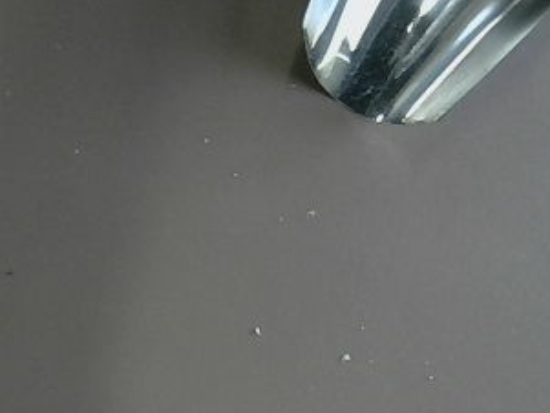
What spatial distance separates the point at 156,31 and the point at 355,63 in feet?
0.28

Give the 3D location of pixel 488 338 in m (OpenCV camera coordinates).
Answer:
(0.093, 0.057, 0.364)

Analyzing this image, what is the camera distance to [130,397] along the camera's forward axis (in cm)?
35.5

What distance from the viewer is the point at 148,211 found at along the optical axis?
35.6cm

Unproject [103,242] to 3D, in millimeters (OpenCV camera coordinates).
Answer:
(-72, 15, 355)

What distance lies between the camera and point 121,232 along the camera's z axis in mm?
355

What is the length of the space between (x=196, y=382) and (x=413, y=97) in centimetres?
15.1

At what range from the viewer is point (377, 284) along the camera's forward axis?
0.36m

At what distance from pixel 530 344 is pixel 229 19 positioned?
0.19m

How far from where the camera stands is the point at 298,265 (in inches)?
14.16

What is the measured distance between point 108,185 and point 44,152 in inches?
1.17

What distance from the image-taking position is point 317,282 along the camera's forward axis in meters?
0.36

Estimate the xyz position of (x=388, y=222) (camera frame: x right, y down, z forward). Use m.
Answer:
(0.048, 0.007, 0.362)

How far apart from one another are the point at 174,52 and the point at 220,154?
47 mm

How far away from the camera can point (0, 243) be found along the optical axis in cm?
35.2

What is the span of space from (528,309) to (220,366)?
0.14m

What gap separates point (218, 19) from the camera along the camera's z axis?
359 mm

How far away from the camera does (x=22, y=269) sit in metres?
0.35
